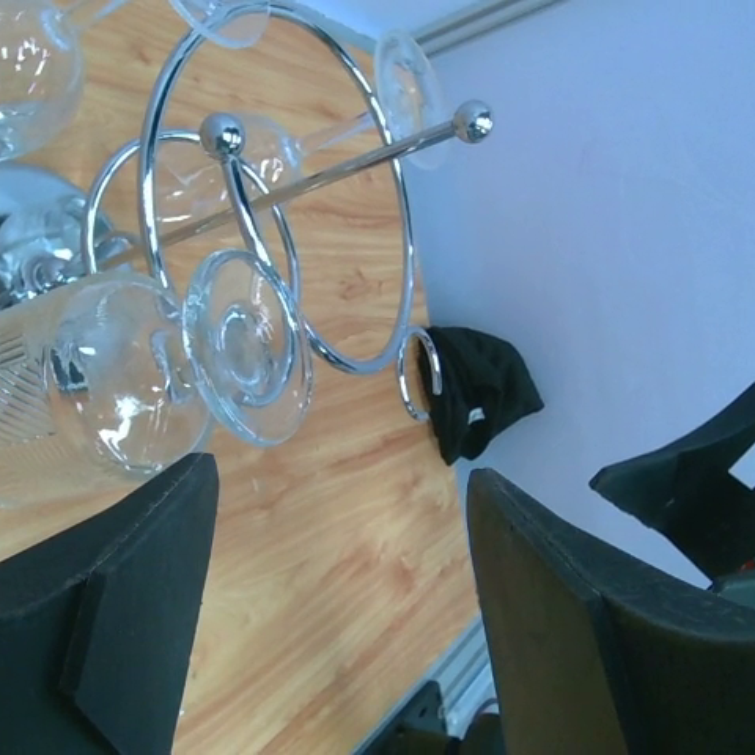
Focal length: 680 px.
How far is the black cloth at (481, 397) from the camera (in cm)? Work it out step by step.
Physical size ≈ 13.8 cm
Opposite edges: (458, 328), (495, 437)
Apparent size = sqrt((495 - 458)^2 + (437 - 328)^2) = 115 px
Distance from the camera = focal length * physical size / apparent size = 680 * 13.8 / 115 = 81.6 cm
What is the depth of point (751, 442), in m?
0.354
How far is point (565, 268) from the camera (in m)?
0.818
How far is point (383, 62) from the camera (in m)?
0.322
